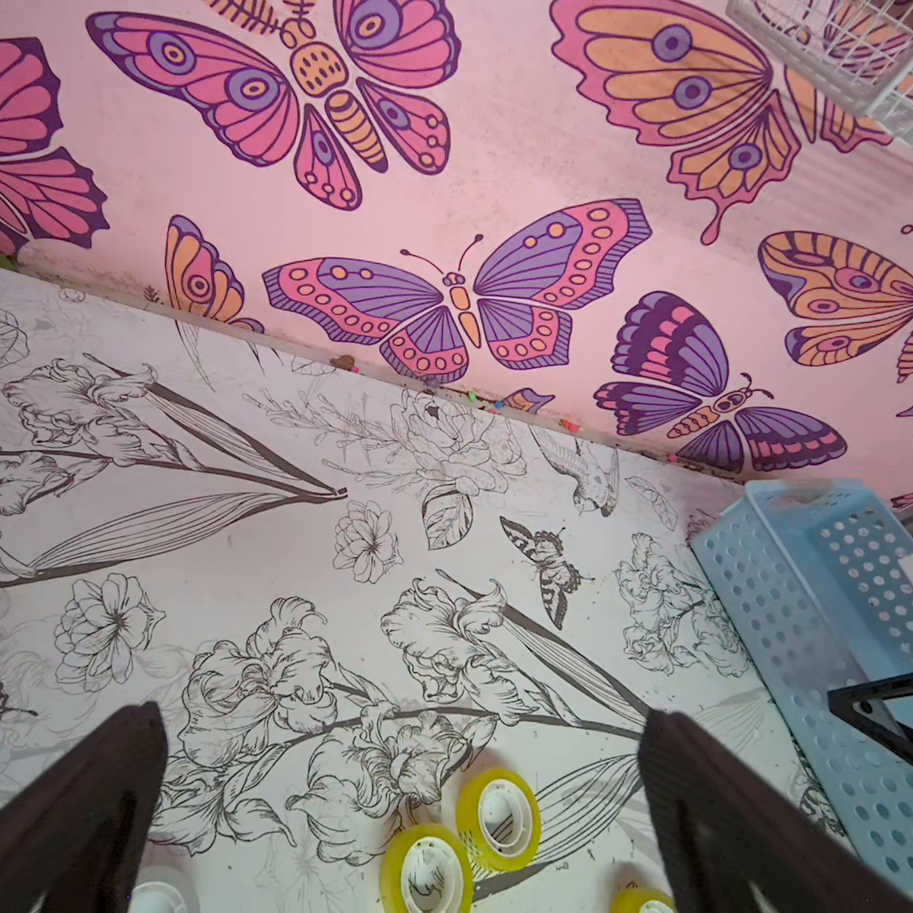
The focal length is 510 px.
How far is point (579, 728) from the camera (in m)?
0.37
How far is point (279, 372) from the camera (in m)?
0.46
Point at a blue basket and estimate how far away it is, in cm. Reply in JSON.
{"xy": [842, 648], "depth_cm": 38.9}
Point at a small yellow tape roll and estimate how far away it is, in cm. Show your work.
Position in the image: (497, 815)
Edge pixels: (465, 839), (536, 803)
Size in pixels = √((536 - 465)² + (839 - 803)²) = 80 px
True size ≈ 4.9 cm
Depth = focal length · true size / size in pixels = 510 · 4.9 / 80 = 31.2 cm
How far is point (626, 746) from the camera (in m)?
0.37
